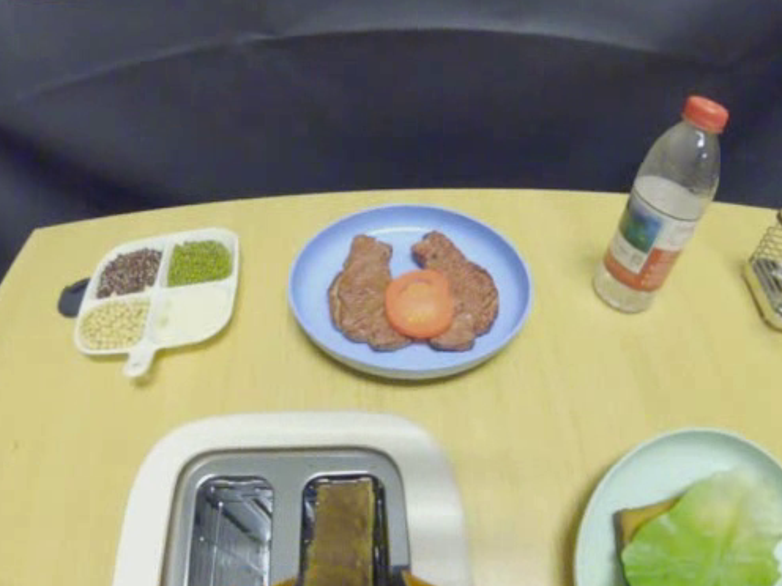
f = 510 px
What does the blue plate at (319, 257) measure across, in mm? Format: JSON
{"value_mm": 211}
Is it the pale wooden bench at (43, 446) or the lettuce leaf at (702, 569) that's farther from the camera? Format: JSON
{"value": "pale wooden bench"}
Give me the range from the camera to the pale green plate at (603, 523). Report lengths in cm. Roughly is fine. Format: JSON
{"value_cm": 29}
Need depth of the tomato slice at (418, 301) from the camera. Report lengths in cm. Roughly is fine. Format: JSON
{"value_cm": 41}
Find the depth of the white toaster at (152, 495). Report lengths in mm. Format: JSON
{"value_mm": 160}
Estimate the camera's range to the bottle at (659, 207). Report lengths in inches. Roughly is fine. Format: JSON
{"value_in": 13}
